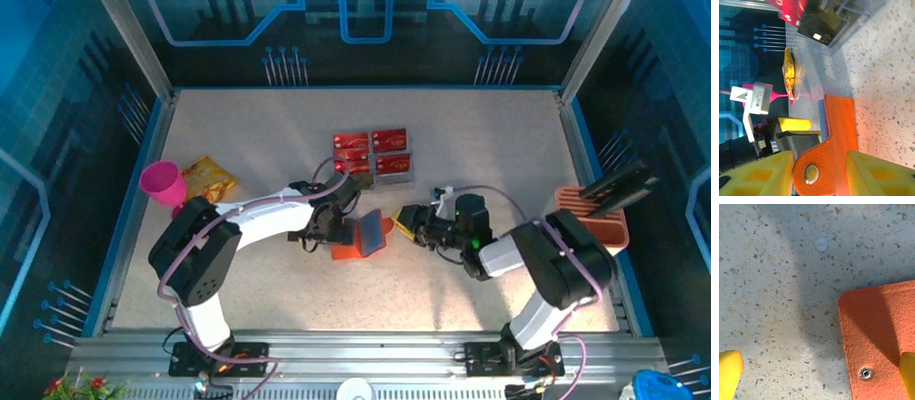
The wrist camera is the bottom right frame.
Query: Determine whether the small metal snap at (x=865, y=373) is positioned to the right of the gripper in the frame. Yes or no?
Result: Yes.
